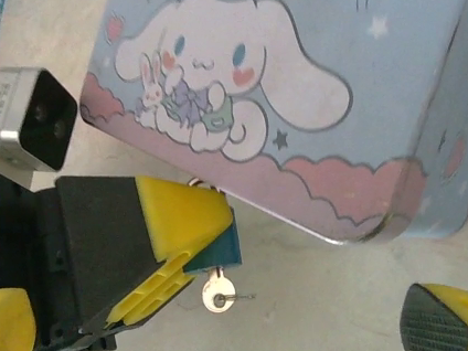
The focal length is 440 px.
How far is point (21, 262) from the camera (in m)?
0.16
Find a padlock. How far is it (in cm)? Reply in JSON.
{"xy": [226, 235], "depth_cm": 17.7}
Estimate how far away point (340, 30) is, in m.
0.12
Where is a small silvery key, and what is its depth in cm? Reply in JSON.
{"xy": [217, 297], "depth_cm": 17.3}
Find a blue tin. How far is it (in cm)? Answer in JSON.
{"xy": [304, 45], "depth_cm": 13.1}
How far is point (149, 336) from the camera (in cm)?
27.3
